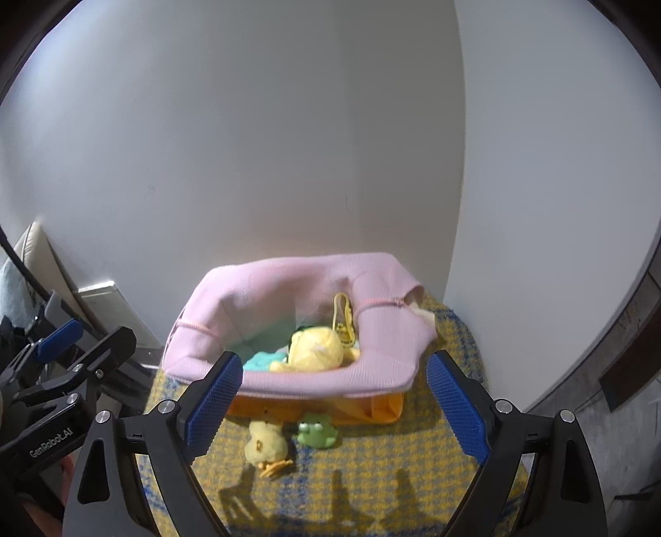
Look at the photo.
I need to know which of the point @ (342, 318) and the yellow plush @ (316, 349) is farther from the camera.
The point @ (342, 318)
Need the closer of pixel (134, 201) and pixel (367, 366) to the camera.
Pixel (367, 366)
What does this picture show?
A gripper with blue pads is held in front of a pink-lined basket of soft toys, with more toys on a yellow and blue checked cloth in front of it.
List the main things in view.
gripper, basket with pink lining, plush toys, checked cloth, wall
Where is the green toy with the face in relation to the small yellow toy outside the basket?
The green toy is next to the small yellow toy, on its right.
